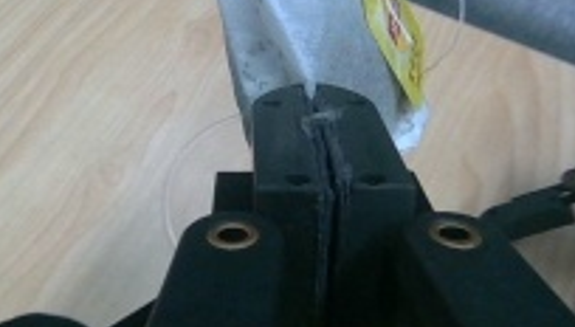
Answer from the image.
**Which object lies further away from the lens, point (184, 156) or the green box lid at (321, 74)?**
I'd need a view that shows the green box lid, and this one doesn't.

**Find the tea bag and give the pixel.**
(297, 35)

